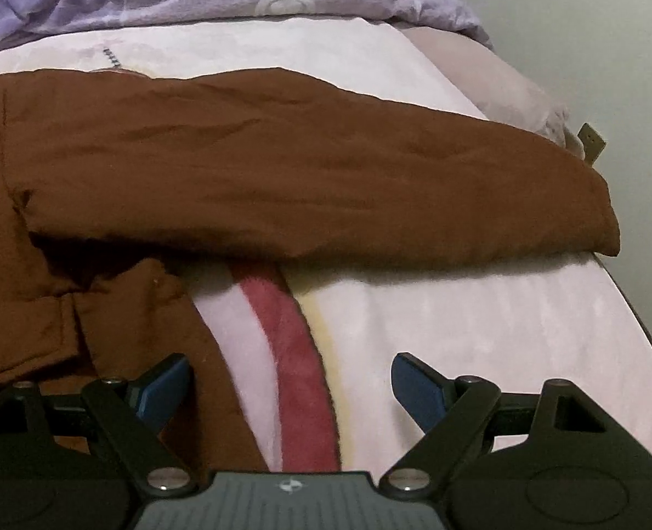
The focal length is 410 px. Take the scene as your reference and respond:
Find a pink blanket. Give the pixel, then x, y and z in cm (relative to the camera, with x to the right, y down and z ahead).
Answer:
(479, 335), at (8.4, 3.8, 21.0)

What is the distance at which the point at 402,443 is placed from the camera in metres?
0.165

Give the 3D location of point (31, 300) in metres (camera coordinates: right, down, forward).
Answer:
(-0.131, 0.016, 0.149)

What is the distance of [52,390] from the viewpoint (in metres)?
0.127

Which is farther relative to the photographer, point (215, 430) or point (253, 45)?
point (253, 45)

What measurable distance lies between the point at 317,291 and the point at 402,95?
245 mm

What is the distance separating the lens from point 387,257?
21.5cm

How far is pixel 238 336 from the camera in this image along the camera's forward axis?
0.587 feet

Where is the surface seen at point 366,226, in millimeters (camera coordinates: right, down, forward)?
(21, -20, 215)

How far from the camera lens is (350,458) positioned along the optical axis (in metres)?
0.157

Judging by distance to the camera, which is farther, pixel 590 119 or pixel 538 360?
pixel 590 119

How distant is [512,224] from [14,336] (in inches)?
11.16

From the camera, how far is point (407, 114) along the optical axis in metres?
0.306

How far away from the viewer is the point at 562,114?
1.629 feet

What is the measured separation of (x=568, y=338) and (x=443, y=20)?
0.534m

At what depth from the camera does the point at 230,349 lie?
17.4cm

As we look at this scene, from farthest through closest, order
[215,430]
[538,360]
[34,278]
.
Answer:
[538,360], [34,278], [215,430]

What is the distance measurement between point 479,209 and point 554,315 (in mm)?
84
